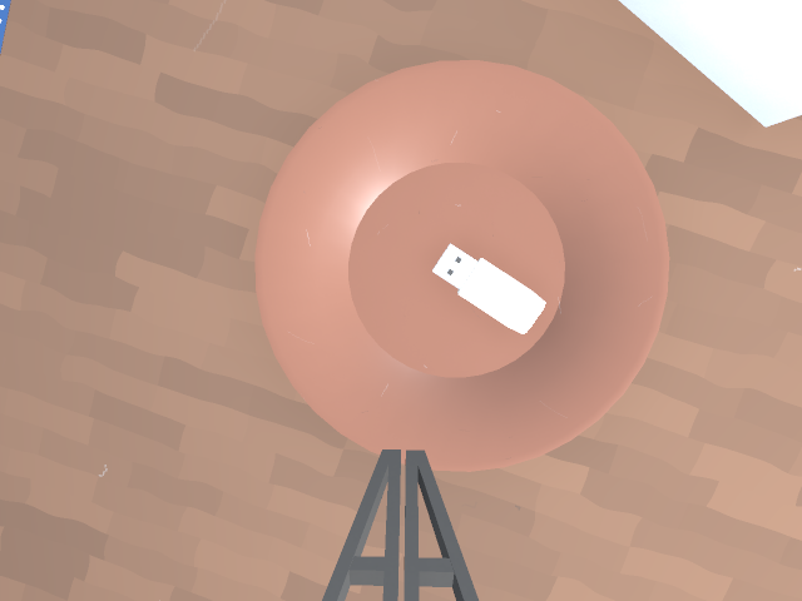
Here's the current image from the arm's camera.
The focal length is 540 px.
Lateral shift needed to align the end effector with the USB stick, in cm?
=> 3.0 cm right
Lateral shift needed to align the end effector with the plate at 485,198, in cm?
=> 2.8 cm right
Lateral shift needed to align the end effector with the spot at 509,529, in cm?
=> 4.2 cm right
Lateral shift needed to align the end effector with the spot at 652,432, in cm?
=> 9.4 cm right
